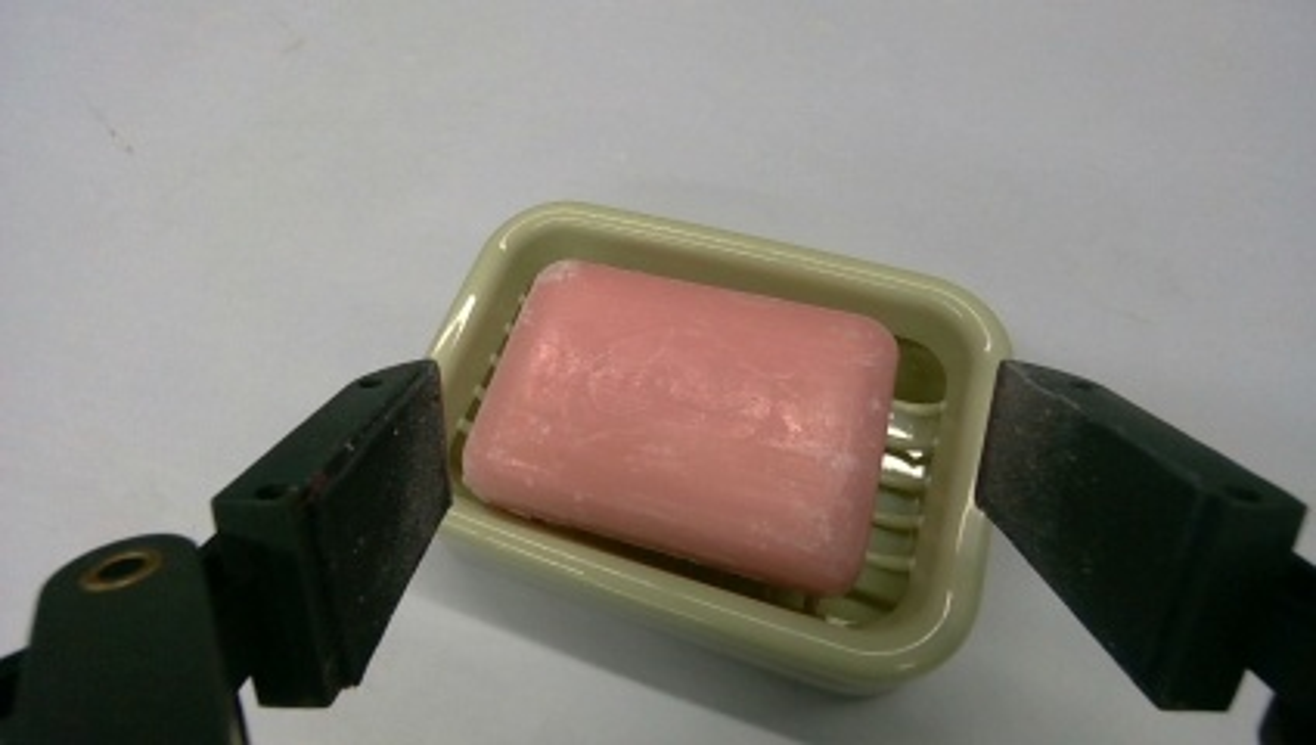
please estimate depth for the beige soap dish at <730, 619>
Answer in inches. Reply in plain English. The estimated depth of the beige soap dish at <730, 619> from the camera is 5 inches.
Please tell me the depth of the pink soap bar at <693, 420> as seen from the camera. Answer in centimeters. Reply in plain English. In this image, the depth of the pink soap bar at <693, 420> is roughly 12 centimeters.
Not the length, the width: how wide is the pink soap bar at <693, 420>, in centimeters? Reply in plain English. The width of the pink soap bar at <693, 420> is 5 centimeters.
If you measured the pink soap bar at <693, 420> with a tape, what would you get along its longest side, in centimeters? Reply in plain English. Taking its longest dimension, the pink soap bar at <693, 420> measures about 7 centimeters.
